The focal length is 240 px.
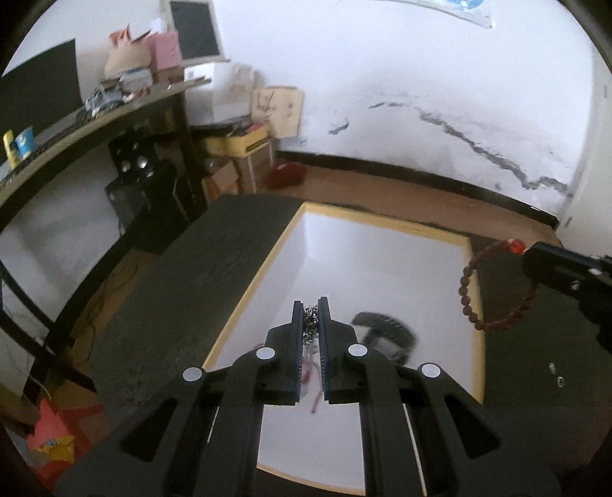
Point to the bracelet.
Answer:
[493, 287]

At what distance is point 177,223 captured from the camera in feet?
3.247

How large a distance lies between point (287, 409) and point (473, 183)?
1.749 meters

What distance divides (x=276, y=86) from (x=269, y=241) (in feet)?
4.598

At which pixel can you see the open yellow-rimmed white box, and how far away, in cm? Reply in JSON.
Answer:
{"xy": [383, 245], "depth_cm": 33.4}

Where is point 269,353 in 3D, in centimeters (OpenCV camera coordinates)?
(-1.4, 3.8, 7.8)

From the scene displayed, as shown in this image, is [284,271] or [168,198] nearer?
[284,271]

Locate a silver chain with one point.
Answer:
[311,325]

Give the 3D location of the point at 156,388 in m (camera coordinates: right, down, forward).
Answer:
(-0.211, 0.196, 0.233)

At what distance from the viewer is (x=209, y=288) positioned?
0.364 metres

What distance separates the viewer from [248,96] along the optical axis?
123.5cm

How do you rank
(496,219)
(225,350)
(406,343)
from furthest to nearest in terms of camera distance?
(496,219) → (406,343) → (225,350)

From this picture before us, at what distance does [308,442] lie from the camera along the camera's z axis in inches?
7.80

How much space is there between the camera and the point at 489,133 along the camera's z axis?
105.8cm

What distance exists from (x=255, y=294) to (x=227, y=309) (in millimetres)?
114

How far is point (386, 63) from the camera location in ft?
3.380

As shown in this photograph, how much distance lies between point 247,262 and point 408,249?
26.8 centimetres

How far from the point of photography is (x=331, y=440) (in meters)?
0.200

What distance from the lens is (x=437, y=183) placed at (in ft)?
4.693

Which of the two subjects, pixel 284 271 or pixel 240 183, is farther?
pixel 240 183
